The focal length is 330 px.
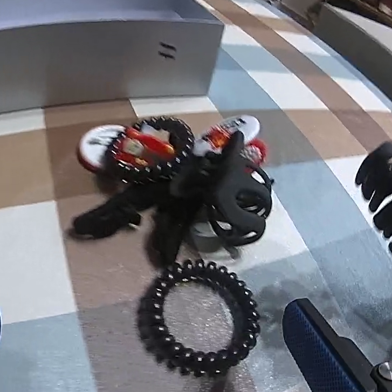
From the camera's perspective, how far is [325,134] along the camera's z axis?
26.9 centimetres

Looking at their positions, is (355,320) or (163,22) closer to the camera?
(355,320)

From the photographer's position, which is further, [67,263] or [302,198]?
[302,198]

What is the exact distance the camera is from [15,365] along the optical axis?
106 millimetres

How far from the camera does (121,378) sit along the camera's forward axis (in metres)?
0.116

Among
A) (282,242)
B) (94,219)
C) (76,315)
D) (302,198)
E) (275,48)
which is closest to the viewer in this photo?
(76,315)

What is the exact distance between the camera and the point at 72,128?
204 mm

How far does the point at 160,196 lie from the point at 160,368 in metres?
0.084

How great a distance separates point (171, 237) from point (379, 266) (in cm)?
13.7

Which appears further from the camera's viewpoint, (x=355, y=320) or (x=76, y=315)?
(x=355, y=320)

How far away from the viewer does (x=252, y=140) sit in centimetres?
17.7

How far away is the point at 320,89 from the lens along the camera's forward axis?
330mm

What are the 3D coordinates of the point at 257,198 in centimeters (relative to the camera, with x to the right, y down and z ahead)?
(3.0, 0.1, 15.9)

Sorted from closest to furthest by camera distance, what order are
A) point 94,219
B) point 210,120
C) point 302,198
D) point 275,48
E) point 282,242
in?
point 94,219, point 282,242, point 302,198, point 210,120, point 275,48

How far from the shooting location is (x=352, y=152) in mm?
263

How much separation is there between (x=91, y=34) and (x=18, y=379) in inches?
7.63

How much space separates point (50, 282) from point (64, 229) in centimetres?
3.0

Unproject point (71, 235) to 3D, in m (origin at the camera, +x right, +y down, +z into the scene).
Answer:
(-0.060, 0.019, 0.153)

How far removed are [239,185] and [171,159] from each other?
38mm

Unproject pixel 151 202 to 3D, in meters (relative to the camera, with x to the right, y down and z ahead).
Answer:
(-0.023, 0.003, 0.170)

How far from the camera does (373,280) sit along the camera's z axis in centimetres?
17.9

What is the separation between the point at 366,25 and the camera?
47.3 centimetres

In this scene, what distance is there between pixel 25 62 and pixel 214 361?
7.91 inches
